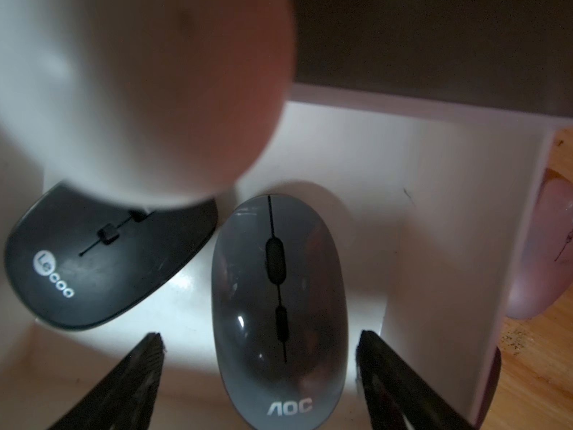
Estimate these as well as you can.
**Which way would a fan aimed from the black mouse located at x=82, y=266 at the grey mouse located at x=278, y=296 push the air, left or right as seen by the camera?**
right

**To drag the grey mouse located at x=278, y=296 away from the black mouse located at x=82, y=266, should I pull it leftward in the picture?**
no

